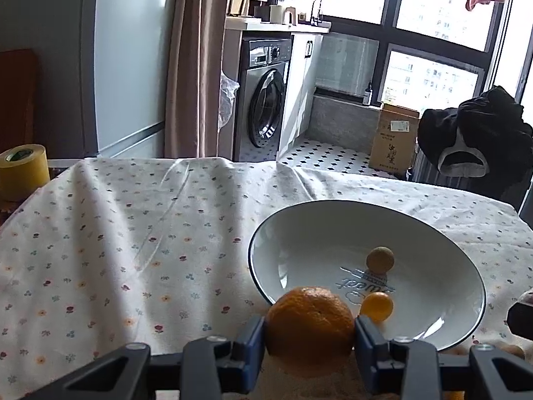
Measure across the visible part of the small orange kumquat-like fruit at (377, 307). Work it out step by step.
True size ≈ 2.6 cm
Opposite edges: (363, 298), (390, 315)
Apparent size = √((390 - 363)² + (315 - 298)²) = 32 px
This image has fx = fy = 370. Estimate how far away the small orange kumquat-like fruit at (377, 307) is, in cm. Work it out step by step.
Depth = focal length × true size / apparent size = 370 × 2.6 / 32 = 30.1 cm
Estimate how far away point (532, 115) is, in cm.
149.9
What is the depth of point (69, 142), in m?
0.827
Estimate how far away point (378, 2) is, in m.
2.326
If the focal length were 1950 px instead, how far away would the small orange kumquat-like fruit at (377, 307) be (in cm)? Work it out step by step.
Depth = focal length × true size / apparent size = 1950 × 2.6 / 32 = 158.4 cm
